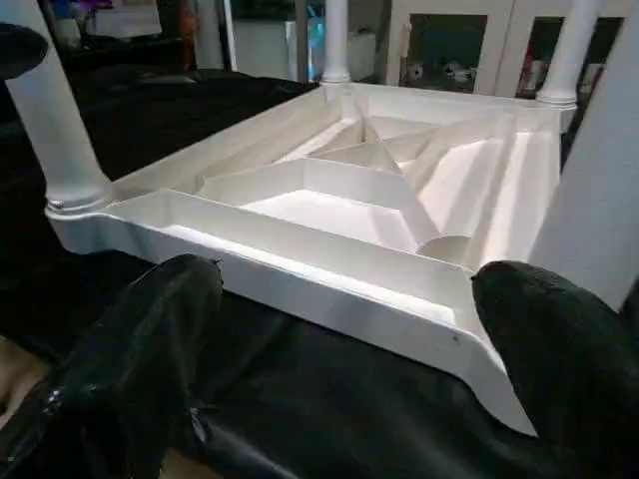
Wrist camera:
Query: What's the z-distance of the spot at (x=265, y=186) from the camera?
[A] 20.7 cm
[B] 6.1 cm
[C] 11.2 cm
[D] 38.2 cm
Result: D
